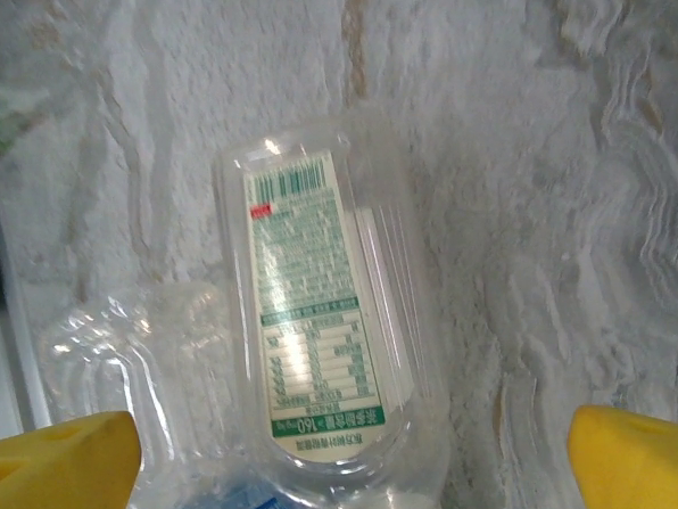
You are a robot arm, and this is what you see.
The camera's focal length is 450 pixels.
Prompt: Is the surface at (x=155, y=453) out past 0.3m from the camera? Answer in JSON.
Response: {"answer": false}

